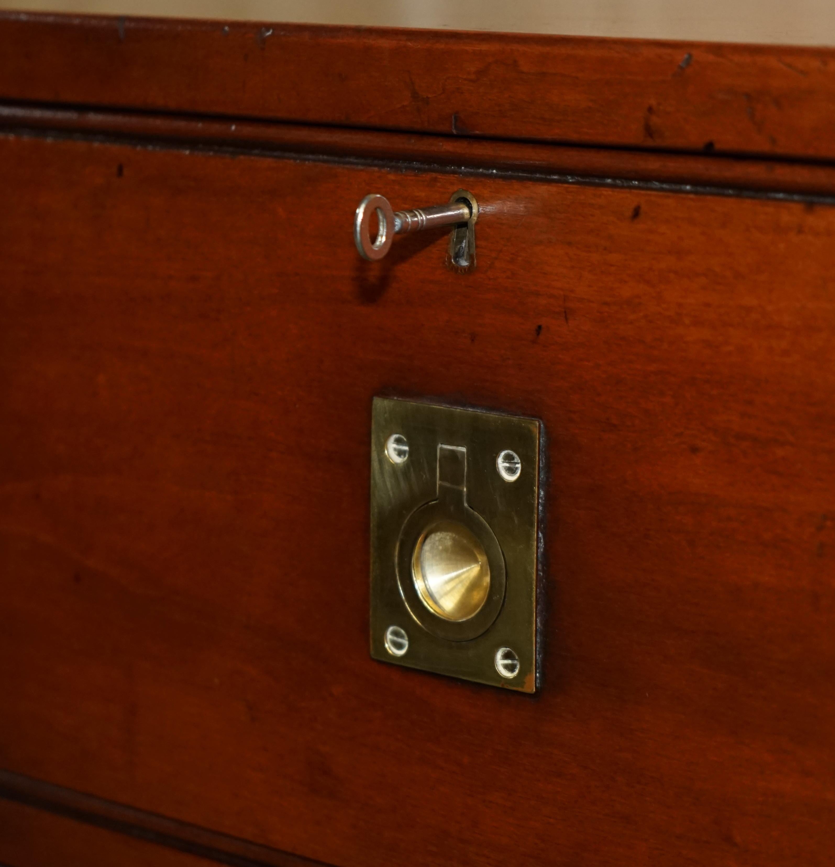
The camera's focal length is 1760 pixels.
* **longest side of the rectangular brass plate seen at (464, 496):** 74 millimetres
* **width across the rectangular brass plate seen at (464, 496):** 46 millimetres
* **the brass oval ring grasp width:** 39 millimetres
